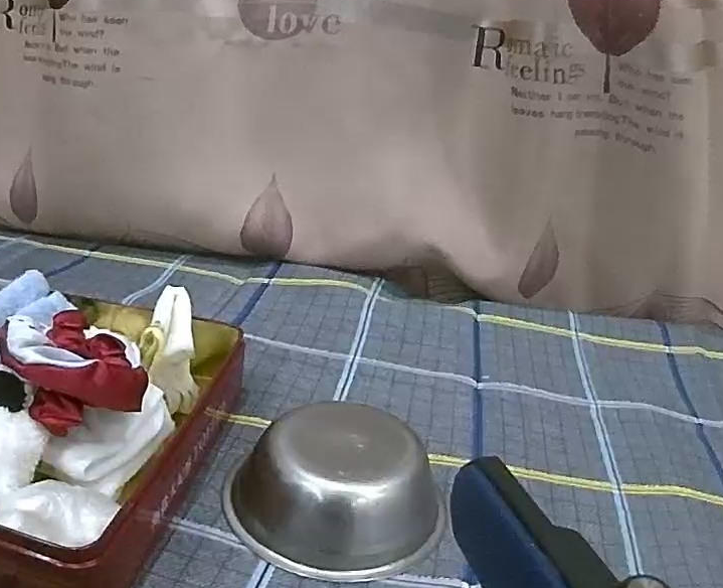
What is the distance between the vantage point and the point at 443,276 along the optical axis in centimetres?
61.7

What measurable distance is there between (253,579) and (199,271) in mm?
393

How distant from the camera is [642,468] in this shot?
15.99 inches

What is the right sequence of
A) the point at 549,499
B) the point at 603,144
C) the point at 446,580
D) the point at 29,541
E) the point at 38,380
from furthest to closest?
the point at 603,144
the point at 549,499
the point at 446,580
the point at 38,380
the point at 29,541

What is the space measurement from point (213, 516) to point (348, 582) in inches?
3.29

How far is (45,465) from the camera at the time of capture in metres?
0.284

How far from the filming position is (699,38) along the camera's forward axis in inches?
18.54

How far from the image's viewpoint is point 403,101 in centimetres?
57.8

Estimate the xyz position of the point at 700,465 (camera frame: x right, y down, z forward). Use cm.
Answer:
(26.9, 12.7, 41.4)

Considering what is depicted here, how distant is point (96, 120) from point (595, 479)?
0.561m

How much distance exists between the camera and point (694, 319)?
61.4 centimetres

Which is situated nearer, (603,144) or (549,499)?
(549,499)

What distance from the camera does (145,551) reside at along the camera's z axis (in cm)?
26.5

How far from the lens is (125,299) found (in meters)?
0.540

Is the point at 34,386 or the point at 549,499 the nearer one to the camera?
the point at 34,386

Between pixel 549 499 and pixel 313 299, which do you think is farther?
pixel 313 299

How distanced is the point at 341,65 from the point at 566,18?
222 mm

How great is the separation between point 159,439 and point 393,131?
376mm

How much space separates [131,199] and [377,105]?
0.275 metres

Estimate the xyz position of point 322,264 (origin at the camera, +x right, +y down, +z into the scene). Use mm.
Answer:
(-40, -30, 632)

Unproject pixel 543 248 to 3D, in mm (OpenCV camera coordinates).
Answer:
(183, -43, 600)

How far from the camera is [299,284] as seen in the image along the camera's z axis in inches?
23.63

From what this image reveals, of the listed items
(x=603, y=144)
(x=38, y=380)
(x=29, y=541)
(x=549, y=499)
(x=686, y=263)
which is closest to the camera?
(x=29, y=541)
